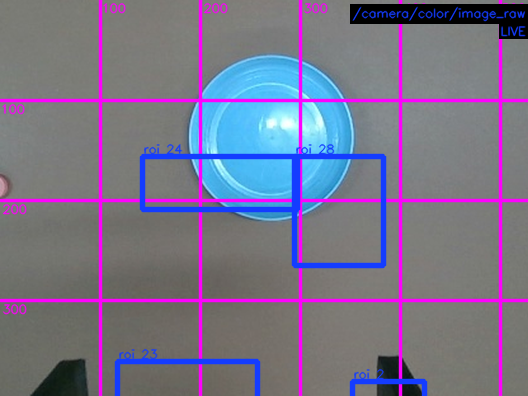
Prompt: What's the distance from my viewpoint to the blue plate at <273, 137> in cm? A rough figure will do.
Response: 61 cm

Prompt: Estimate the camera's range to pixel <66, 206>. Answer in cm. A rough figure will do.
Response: 63 cm

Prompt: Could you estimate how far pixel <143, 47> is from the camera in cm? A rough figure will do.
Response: 61 cm

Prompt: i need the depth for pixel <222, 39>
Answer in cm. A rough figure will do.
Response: 60 cm

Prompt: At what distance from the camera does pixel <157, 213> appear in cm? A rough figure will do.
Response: 63 cm

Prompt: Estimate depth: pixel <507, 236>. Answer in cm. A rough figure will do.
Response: 61 cm

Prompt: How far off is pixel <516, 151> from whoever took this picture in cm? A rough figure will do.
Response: 60 cm

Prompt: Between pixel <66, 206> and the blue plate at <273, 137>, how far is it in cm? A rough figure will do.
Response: 28 cm

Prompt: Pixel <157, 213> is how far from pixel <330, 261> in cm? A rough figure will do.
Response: 23 cm

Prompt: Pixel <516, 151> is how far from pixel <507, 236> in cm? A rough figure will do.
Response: 11 cm

